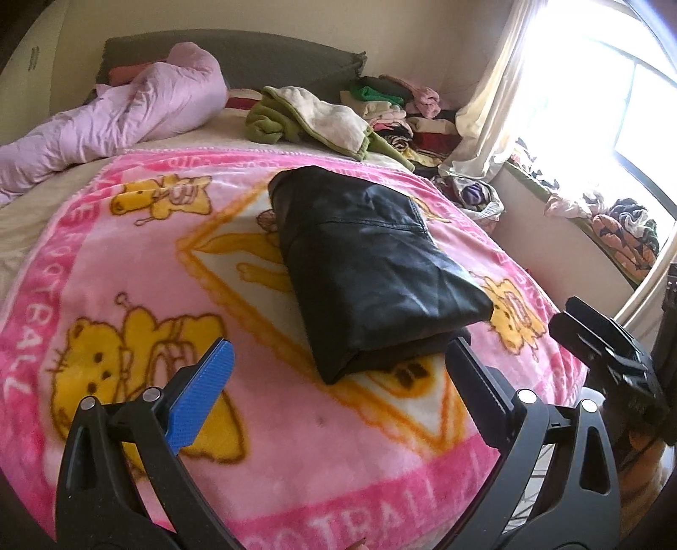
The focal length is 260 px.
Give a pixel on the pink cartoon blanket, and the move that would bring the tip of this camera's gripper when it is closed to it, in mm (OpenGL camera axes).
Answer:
(126,270), offset (-269, 33, -122)

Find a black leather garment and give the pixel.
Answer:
(372,270)

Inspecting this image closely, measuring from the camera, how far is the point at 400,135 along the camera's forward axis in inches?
62.63

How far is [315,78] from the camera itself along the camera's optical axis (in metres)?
1.609

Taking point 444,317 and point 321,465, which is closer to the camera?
point 321,465

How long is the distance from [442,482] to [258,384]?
0.683ft

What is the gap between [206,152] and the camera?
0.589 metres

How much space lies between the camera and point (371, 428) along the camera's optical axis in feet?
0.683

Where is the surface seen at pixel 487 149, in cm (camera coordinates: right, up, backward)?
(111.0, 89.2, -156.3)

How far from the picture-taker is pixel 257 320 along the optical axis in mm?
273

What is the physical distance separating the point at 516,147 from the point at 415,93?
0.984 m

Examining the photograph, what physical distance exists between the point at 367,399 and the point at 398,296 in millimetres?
106

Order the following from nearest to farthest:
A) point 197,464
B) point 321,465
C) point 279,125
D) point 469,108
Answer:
point 197,464 → point 321,465 → point 279,125 → point 469,108

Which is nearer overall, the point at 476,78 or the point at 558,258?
the point at 558,258

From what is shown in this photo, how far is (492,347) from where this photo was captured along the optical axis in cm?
33.1

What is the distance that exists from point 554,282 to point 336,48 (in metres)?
2.485

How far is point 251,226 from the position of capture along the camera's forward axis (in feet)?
1.317

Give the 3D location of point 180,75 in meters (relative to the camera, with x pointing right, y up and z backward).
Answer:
(-0.580, 0.714, -0.625)

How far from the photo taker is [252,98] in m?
1.364
